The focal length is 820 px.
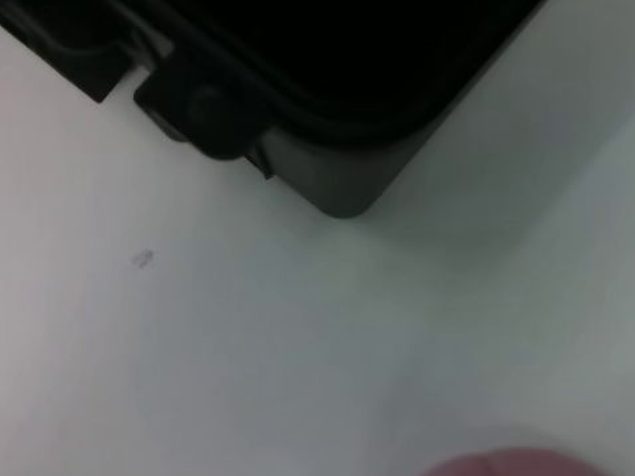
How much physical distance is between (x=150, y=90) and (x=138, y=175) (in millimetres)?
93

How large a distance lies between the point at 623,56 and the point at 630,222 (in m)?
0.045

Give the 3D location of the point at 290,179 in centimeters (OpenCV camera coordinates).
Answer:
(-0.7, -1.4, 19.9)

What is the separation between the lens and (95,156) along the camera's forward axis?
8.67 inches

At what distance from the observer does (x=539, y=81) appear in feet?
0.726

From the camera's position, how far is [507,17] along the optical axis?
0.128 m

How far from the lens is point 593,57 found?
0.222m

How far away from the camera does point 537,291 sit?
218mm

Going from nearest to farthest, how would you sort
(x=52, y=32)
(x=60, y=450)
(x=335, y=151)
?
(x=335, y=151) → (x=52, y=32) → (x=60, y=450)

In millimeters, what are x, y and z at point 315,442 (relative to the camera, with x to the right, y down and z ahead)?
(-1, 53, 214)

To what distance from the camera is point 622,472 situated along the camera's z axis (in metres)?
0.216

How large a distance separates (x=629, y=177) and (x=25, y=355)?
6.54 inches

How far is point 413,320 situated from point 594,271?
50mm

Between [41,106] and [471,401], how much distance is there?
0.139 metres

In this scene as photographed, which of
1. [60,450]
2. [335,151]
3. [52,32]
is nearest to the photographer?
[335,151]

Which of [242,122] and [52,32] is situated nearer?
[242,122]

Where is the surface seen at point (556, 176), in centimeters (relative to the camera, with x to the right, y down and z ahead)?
(6.4, -1.6, 22.1)

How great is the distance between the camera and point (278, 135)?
0.128 m

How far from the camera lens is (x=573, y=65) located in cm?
22.2

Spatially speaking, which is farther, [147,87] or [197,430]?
[197,430]

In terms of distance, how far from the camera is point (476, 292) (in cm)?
21.8

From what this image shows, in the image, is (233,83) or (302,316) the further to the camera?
(302,316)

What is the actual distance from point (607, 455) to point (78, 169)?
0.159 metres
